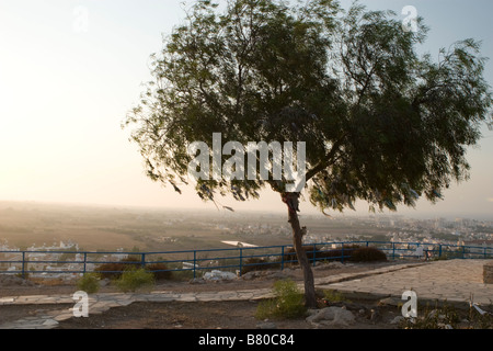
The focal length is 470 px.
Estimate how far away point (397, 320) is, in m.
10.219
